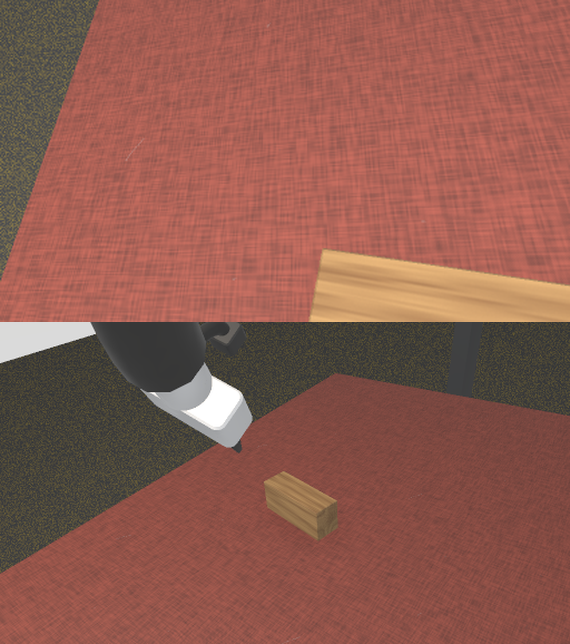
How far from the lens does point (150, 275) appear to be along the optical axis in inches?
11.83

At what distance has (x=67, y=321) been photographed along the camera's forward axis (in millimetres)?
295

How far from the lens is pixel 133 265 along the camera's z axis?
12.07 inches

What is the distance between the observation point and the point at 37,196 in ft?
1.159

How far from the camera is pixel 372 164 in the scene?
0.312 metres
